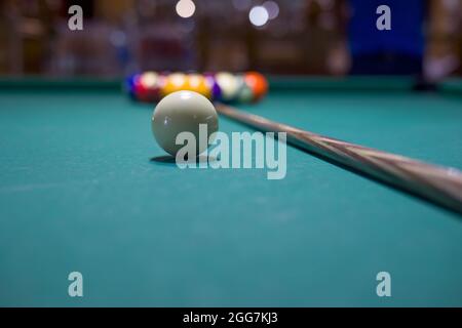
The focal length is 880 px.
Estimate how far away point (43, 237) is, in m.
0.754
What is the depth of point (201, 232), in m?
0.756
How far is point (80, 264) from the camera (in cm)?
71.6
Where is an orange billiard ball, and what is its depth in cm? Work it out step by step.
Position in the image: (257, 84)
Edge pixels: (251, 72), (262, 97)
Apparent span = √((262 − 251)² + (97 − 72)²) = 27 px
Actual span ≈ 5.4 cm
Depth = focal length × actual span ÷ apparent span = 880 × 5.4 ÷ 27 = 176.0 cm
